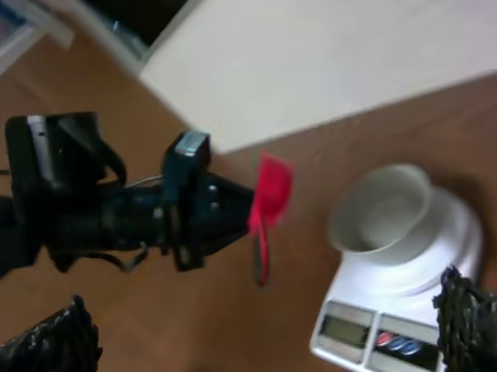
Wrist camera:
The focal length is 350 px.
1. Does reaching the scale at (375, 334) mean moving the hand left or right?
right
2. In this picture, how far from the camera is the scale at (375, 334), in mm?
355
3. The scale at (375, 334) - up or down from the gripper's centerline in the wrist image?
down
